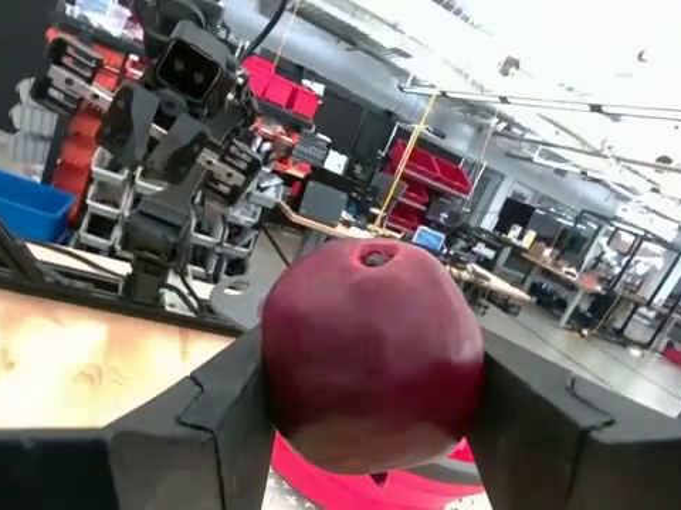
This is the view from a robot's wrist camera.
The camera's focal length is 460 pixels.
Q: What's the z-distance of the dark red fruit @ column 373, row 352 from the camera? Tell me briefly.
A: Looking through the camera, the dark red fruit @ column 373, row 352 is about 76 mm away.
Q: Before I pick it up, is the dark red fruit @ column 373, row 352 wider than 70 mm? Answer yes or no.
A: No.
